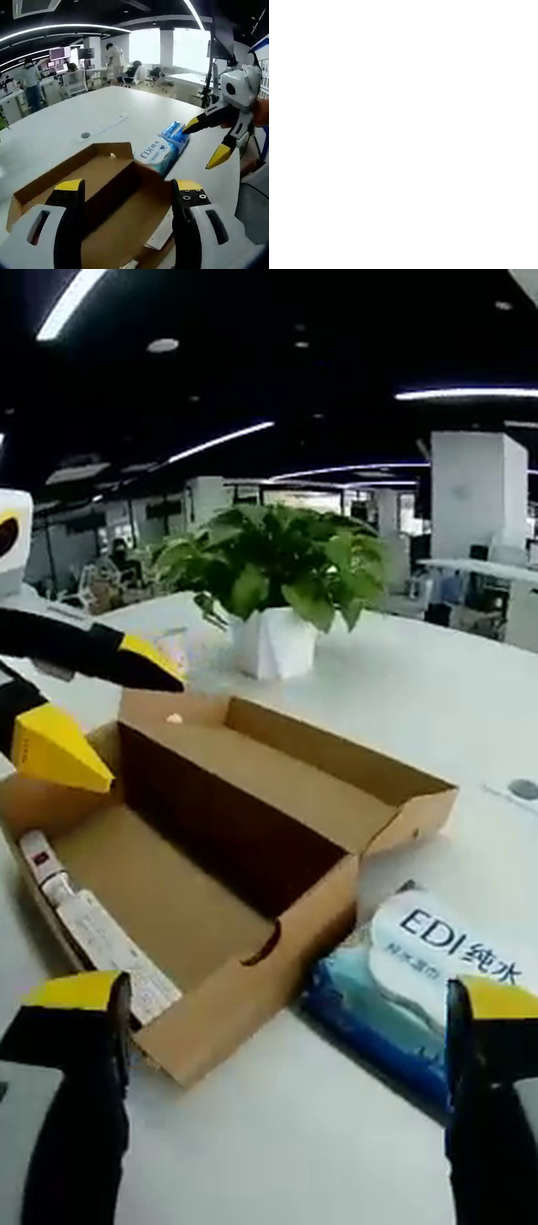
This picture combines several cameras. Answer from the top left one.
The depth of the spot at (34, 98) is 175.2 cm.
The distance from the white power strip at (105, 126) to the spot at (34, 98) is 242.0 cm.
The camera depth at the white power strip at (105, 126) is 50.9 cm.
The estimated distance from the open brown cardboard shoe box at (109, 193) to the spot at (61, 167) is 15.5 cm.
Seen from the camera, the spot at (196, 113) lies at a depth of 66.3 cm.
